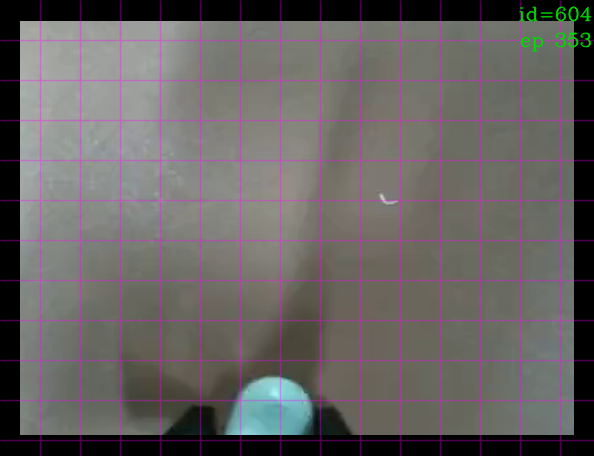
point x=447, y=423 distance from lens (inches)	5.7
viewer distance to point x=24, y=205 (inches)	5.3
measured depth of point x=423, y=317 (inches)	5.5
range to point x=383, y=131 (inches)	5.2
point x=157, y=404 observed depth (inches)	5.6
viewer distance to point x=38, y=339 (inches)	5.5
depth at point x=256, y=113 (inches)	5.2
